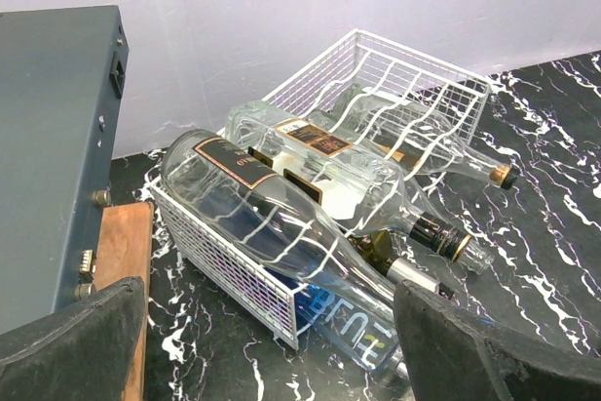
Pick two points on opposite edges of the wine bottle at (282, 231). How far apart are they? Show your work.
Physical size ≈ 7.5 cm
Edges: (260, 263), (307, 197)
Size in the image = sqrt((307 - 260)^2 + (263 - 197)^2) = 81 px
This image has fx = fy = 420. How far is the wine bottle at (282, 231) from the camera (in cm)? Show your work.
Depth = focal length * physical size / size in the image = 420 * 7.5 / 81 = 38.9 cm
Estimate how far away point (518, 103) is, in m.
0.685
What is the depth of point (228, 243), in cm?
40.1
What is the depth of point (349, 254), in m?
0.372
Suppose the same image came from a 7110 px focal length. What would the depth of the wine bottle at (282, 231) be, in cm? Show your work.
Depth = focal length * physical size / size in the image = 7110 * 7.5 / 81 = 658.3 cm
